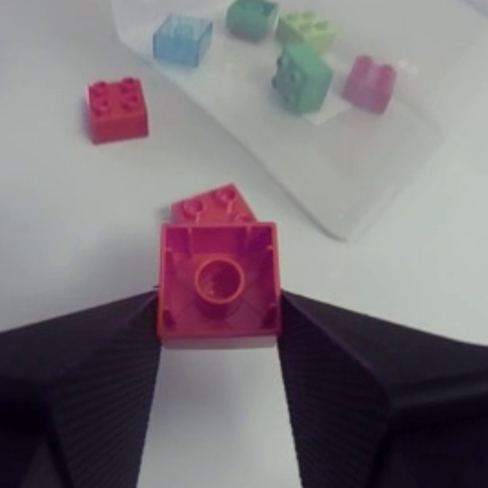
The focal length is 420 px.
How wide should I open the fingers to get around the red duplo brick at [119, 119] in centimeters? Approx. 3.1 cm
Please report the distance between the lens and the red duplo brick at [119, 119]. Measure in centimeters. Approx. 21.6 cm
